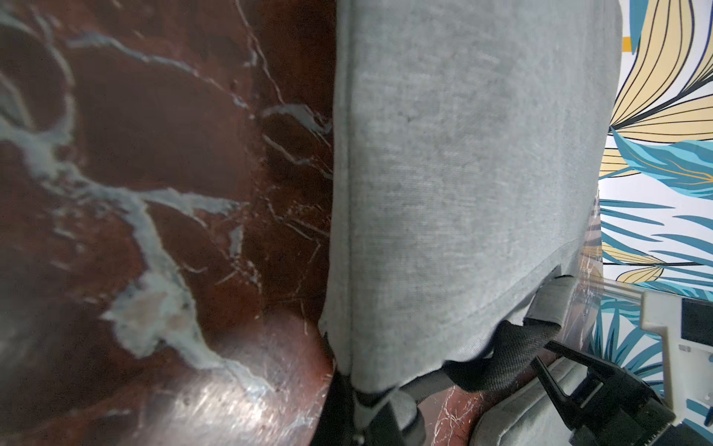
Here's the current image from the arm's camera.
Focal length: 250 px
Pixel [305, 403] is more remote from the camera than pixel [424, 164] by 4.2 cm.
From where the picture was taken, pixel [414, 161] is about 7.5 cm away.
Of pixel [304, 38] and pixel [98, 150], the more remote from the camera is pixel [304, 38].
Measured from the camera, the closer of pixel [77, 301] and pixel [249, 380] is pixel [77, 301].
